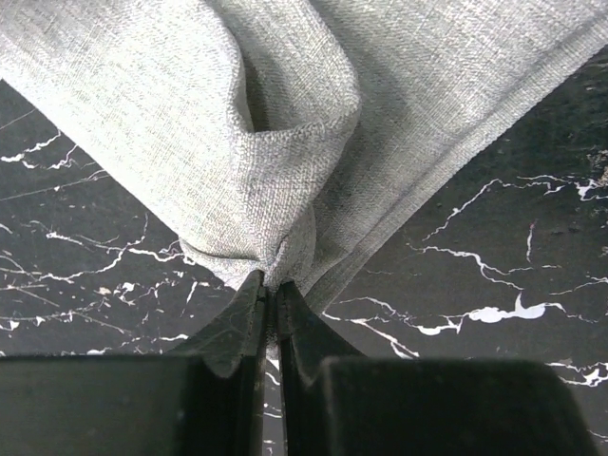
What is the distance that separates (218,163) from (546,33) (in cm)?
12.1

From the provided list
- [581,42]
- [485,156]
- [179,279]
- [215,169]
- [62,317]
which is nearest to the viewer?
[581,42]

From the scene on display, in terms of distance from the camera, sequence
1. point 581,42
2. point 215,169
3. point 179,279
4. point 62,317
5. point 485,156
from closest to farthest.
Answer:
point 581,42 → point 485,156 → point 215,169 → point 179,279 → point 62,317

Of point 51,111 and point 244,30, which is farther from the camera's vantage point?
point 51,111

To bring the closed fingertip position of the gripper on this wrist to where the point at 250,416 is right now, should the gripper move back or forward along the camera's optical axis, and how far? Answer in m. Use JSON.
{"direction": "back", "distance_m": 0.091}

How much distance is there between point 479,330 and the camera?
0.186 meters

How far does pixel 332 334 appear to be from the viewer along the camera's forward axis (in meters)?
0.090

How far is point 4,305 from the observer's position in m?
0.292

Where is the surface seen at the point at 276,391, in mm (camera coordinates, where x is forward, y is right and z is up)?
(246, -17, -99)

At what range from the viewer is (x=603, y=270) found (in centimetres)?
15.8

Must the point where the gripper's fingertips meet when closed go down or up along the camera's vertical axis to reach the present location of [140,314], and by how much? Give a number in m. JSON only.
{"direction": "down", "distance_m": 0.035}

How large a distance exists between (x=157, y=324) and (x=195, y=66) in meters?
0.162

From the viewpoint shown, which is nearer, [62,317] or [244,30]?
[244,30]

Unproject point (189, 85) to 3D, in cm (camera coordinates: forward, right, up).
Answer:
(15.8, -4.5, 5.6)

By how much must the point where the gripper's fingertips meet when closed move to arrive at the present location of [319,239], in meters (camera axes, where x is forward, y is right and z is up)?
(0.019, 0.018, 0.014)

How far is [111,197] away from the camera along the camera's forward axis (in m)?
0.211

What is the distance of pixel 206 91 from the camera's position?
6.16 inches

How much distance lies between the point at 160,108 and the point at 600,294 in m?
0.190

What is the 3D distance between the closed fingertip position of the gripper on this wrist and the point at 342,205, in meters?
0.041

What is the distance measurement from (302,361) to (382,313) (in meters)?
0.131

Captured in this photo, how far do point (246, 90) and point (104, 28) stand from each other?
0.067m

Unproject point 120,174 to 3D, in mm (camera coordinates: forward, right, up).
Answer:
(188, -87, 25)

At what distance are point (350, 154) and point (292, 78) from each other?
1.39 inches

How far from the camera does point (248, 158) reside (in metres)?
0.130

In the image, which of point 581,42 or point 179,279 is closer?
point 581,42

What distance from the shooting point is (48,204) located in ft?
0.745

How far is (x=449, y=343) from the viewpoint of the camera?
0.193m
